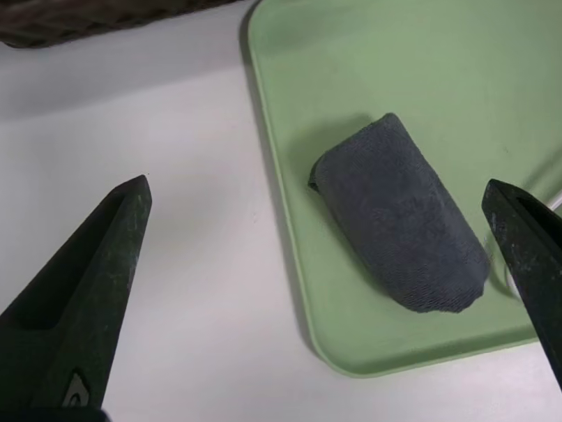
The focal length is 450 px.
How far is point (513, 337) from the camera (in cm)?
29.4
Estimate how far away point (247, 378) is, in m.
0.297
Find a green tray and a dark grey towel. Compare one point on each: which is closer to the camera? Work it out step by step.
Green tray: at (467, 40), depth ≈ 31.7 cm
Dark grey towel: at (374, 180), depth ≈ 25.5 cm
Comparison: 25.5 < 31.7
Answer: dark grey towel
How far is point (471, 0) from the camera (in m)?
0.321
